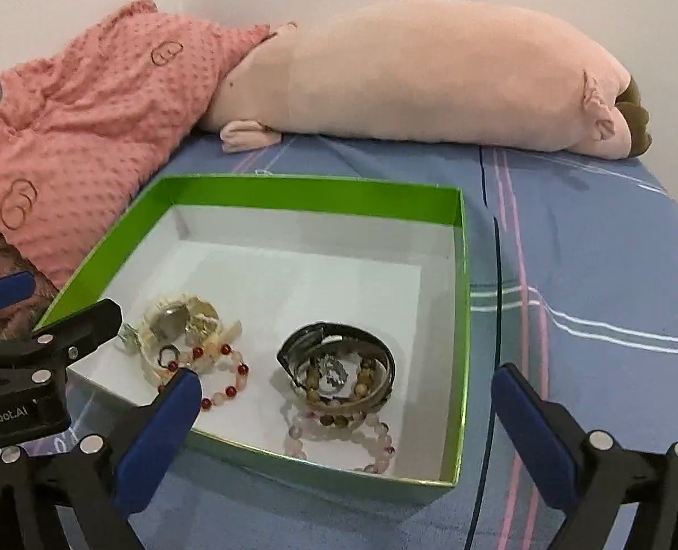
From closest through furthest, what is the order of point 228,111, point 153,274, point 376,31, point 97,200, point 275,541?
1. point 275,541
2. point 153,274
3. point 97,200
4. point 376,31
5. point 228,111

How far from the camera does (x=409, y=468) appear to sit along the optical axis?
7.01 inches

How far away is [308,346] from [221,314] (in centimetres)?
9.3

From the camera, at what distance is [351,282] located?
286mm

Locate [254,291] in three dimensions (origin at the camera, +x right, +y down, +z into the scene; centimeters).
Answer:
(-7.1, 1.4, 28.8)

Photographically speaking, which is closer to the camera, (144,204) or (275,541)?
(275,541)

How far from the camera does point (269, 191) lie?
0.28 m

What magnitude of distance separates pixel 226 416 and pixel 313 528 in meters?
0.09

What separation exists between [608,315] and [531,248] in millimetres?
102

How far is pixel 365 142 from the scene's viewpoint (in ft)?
1.50

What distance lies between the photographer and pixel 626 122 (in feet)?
1.25

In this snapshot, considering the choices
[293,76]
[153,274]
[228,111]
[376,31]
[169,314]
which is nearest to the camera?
[169,314]

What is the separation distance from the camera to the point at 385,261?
0.30 m

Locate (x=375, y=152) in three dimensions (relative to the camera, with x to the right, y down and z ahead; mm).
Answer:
(48, -160, 435)

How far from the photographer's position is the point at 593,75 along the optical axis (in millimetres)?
304

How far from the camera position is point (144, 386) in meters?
0.23

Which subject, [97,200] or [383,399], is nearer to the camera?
[383,399]

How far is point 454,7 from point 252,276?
444 mm

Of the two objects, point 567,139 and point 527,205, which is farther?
point 567,139

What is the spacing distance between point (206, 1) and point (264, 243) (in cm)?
63.7

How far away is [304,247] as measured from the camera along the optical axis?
31.4cm

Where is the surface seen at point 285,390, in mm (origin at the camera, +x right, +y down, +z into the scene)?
(-36, 77, 222)

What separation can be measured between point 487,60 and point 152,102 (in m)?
0.46
